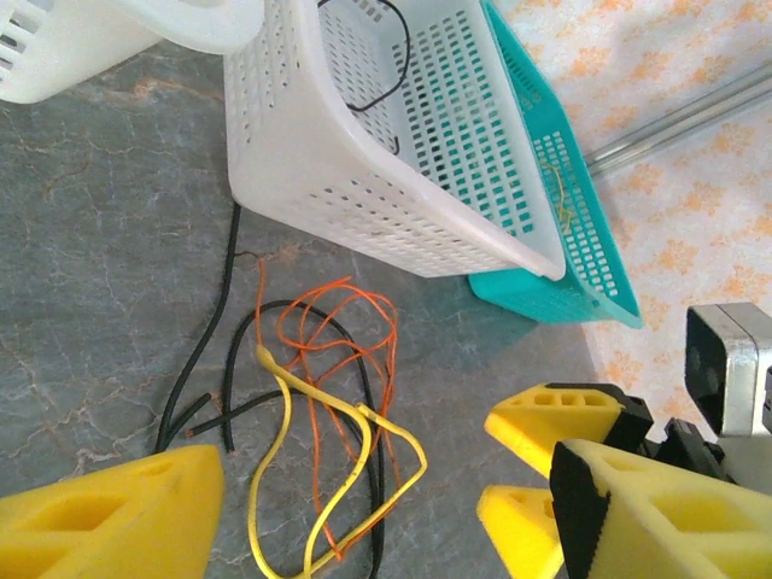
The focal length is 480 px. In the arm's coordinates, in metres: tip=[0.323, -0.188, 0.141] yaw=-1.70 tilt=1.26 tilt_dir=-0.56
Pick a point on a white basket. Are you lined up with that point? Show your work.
White basket: at (315, 165)
Going straight down, the gripper lands at: (93, 526)
Error right in the picture ≈ 0.013 m
Error up in the picture ≈ 0.134 m
Picture right, in the arm's axes = (cos(yaw), sin(yaw)) = (cos(-1.70), sin(-1.70)) = (-0.129, -0.992)
Picture up, in the arm's axes = (-sin(yaw), cos(yaw)) = (0.992, -0.129)
Move = error right × picture right + error up × picture up = 0.013 × (-0.129, -0.992) + 0.134 × (0.992, -0.129) = (0.131, -0.030) m
Goal = tip + move = (0.323, -0.188) + (0.131, -0.030) = (0.454, -0.218) m
Distance to move = √(0.131² + (-0.030)²) = 0.134 m
Lined up (within 0.02 m)? 0.134 ≥ 0.02, so no
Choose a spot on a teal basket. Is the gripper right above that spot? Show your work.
Teal basket: at (594, 292)
Going straight down, the gripper lands at: (93, 526)
Error right in the picture ≈ 0.297 m
Error up in the picture ≈ 0.200 m
Picture right, in the arm's axes = (cos(yaw), sin(yaw)) = (cos(-1.70), sin(-1.70)) = (-0.129, -0.992)
Picture up, in the arm's axes = (-sin(yaw), cos(yaw)) = (0.992, -0.129)
Move = error right × picture right + error up × picture up = 0.297 × (-0.129, -0.992) + 0.200 × (0.992, -0.129) = (0.160, -0.320) m
Goal = tip + move = (0.323, -0.188) + (0.160, -0.320) = (0.483, -0.508) m
Distance to move = √(0.160² + (-0.320)²) = 0.358 m
Lined up (within 0.02 m)? 0.358 ≥ 0.02, so no
